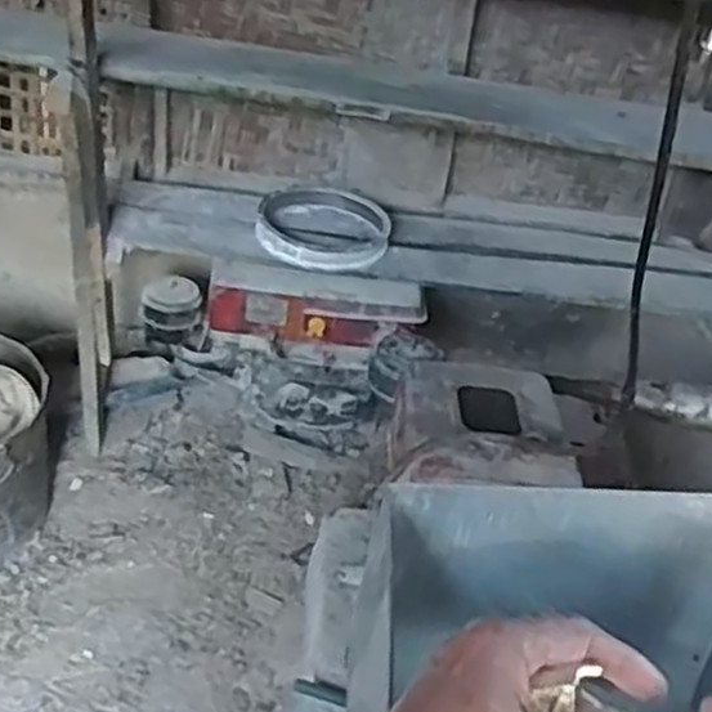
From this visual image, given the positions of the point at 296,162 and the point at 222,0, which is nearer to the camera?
the point at 222,0

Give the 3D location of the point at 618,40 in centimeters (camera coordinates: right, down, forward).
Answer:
(56.4, -67.7, 190.4)

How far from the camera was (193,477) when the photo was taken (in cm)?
204.4

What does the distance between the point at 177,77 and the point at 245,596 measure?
0.99 metres

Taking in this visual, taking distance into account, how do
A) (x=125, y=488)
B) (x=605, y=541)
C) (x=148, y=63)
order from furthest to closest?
(x=125, y=488)
(x=148, y=63)
(x=605, y=541)

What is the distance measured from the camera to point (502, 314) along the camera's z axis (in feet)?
7.38

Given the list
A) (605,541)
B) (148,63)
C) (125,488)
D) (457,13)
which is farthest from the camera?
(125,488)

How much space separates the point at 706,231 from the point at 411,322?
0.75 m

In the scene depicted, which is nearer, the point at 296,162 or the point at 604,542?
the point at 604,542

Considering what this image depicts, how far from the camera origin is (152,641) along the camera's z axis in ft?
5.61

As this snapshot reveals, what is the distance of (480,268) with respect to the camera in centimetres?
186.3

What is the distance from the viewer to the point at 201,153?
2.09m

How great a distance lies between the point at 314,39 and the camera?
6.297 feet

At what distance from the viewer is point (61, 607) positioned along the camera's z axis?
5.686ft

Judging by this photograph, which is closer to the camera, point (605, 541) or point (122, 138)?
point (605, 541)

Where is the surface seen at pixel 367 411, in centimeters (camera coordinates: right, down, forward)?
(2.7, 12.2, 209.2)

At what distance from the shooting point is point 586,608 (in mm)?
522

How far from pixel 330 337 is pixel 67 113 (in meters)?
0.71

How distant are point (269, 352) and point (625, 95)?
0.97m

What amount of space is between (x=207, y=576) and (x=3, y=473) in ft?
1.46

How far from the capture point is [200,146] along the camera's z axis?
81.91 inches

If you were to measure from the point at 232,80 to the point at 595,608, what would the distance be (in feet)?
4.20

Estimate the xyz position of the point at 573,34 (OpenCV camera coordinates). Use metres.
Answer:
(0.461, -0.682, 1.880)
